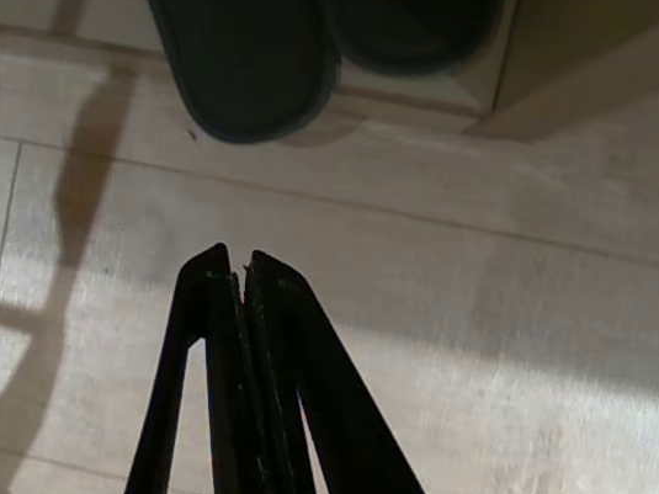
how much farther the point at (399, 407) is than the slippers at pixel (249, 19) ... 4.4 inches
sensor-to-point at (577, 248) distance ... 19.8 inches
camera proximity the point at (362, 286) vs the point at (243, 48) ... the point at (243, 48)
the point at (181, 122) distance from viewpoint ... 19.1 inches
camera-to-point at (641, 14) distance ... 12.1 inches
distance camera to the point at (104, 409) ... 19.2 inches
